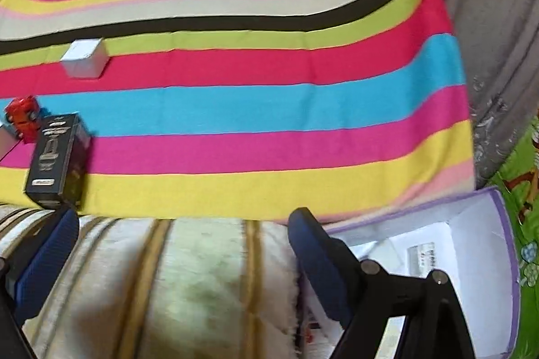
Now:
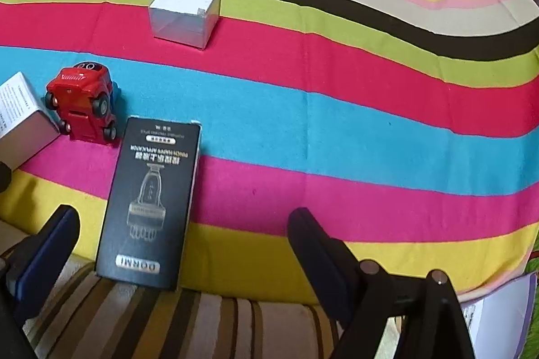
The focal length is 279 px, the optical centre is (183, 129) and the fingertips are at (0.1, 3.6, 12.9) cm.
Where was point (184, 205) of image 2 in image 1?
[66, 150]
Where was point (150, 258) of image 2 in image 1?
[49, 178]
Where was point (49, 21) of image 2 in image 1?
[9, 80]
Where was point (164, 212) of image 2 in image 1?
[57, 155]
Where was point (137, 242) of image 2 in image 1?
[43, 171]
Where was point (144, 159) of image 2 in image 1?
[49, 134]
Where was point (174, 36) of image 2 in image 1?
[80, 75]
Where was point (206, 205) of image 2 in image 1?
[93, 163]
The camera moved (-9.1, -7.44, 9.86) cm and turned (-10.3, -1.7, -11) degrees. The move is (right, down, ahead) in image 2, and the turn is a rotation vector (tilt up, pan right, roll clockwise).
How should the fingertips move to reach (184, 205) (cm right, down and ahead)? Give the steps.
In image 1: (66, 150)
Lens distortion: small
With the camera's turn undone = (66, 150) rotated by (10.3, 1.7, 11) degrees = (77, 78)
Disparity in y = 78 − 205 = -127 px
Pixels from centre = 78 − 129 = -51 px
Depth = (focal length × move down − pixels from centre × move ahead) / disparity = (279 × (-7.44) − (-51) × 9.86) / (-127) = (-2075.76 − (-502.86)) / (-127) = -1572.9 / (-127) = 12.4 cm
Right of the camera = (x − centre x) × depth / focal length = (184 − 183) × 12.4 / 279 = 0.0 cm
Down from the camera = (y − centre y) × depth / focal length = (205 − 129) × 12.4 / 279 = 3.4 cm
From the fingertips = (right, down, depth) − fingertips = (0.0, 3.4, 12.4) − (0.1, 3.6, 12.9) = (-0.1, -0.2, -0.5) cm
Between the fingers? yes
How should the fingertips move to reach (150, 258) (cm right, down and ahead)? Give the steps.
In image 1: (49, 178)
Lens distortion: noticeable, but triangulation still works here
With the camera's turn undone = (49, 178) rotated by (10.3, 1.7, 11) degrees = (58, 102)
Disparity in y = 102 − 258 = -156 px
Pixels from centre = 102 − 129 = -27 px
Depth = (focal length × move down − pixels from centre × move ahead) / disparity = (279 × (-7.44) − (-27) × 9.86) / (-156) = (-2075.76 − (-266.22)) / (-156) = -1809.54 / (-156) = 11.6 cm
Right of the camera ≈ -1.5 cm
Down from the camera ≈ 5.8 cm
From the fingertips = (right, down, depth) − fingertips = (-1.5, 5.8, 11.6) − (0.1, 3.6, 12.9) = (-1.6, 2.2, -1.3) cm
Between the fingers? maybe
